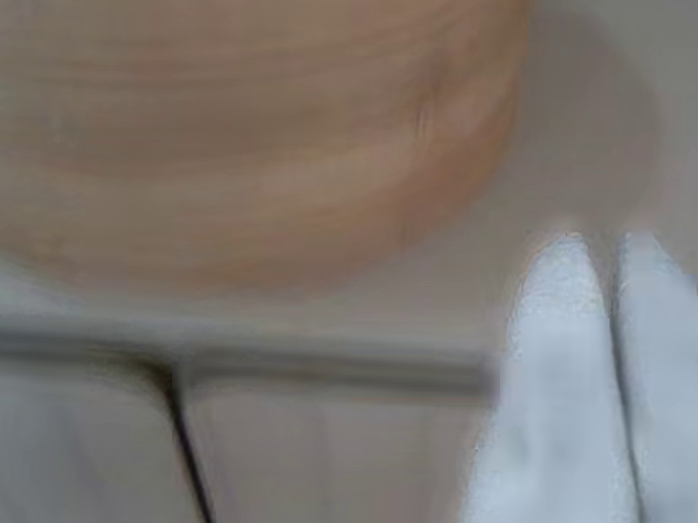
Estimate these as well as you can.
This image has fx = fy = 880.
closer one (pixel (x=276, y=174), pixel (x=131, y=399)): pixel (x=276, y=174)
camera depth of pixel (x=44, y=383) (millimeters): 347
estimated depth of pixel (x=552, y=190) (millimeters): 371
